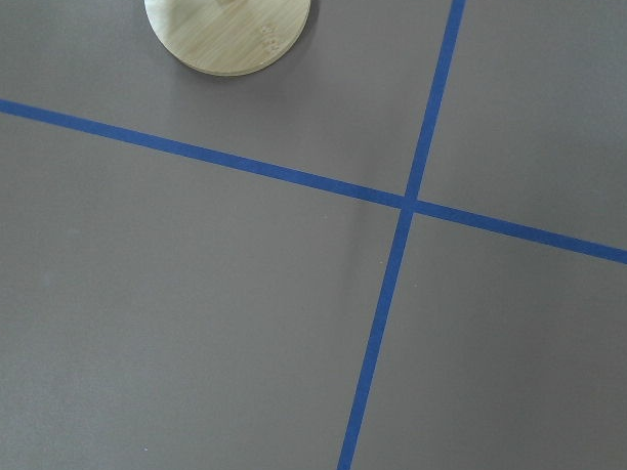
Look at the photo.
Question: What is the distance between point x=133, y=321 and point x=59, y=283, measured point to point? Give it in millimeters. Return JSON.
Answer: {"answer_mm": 65}

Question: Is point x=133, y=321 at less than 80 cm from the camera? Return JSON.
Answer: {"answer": true}

